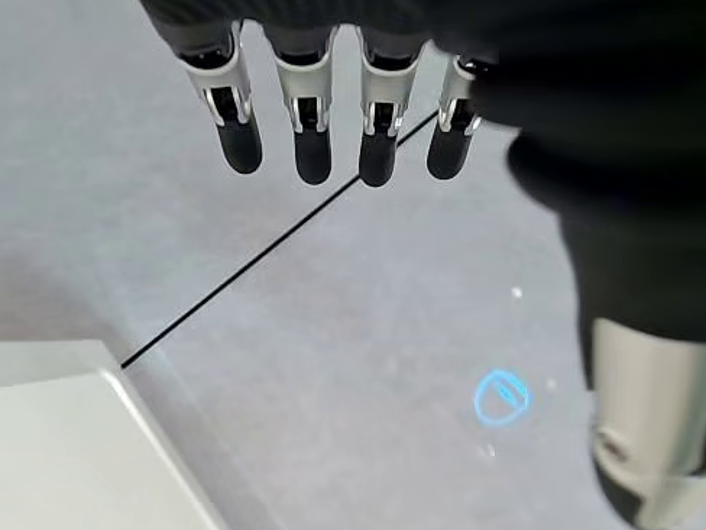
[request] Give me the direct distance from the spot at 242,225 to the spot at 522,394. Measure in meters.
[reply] Best guess: 0.364 meters.
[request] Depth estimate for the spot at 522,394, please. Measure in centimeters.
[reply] 48.4 centimeters.
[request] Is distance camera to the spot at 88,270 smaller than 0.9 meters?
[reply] Yes
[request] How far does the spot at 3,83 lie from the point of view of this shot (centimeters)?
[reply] Its depth is about 53.4 centimeters.
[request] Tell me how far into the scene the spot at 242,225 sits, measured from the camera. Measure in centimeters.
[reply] Close to 50.8 centimeters.
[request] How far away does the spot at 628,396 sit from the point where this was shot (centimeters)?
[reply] 13.4 centimeters.
